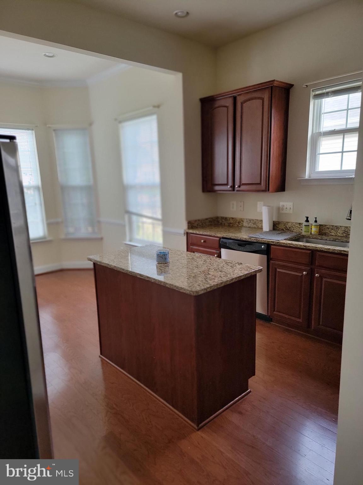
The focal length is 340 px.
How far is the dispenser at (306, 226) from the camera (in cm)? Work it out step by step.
Endpoints: (306, 216), (306, 234)
Actual span ≈ 19.7 cm
Span in pixels = 234 - 216 = 18 px
Depth = focal length * actual span / span in pixels = 340 * 19.7 / 18 = 372.1 cm
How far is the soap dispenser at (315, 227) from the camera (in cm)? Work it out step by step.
Endpoints: (315, 217), (315, 234)
Actual span ≈ 18.5 cm
Span in pixels = 234 - 217 = 17 px
Depth = focal length * actual span / span in pixels = 340 * 18.5 / 17 = 370.0 cm
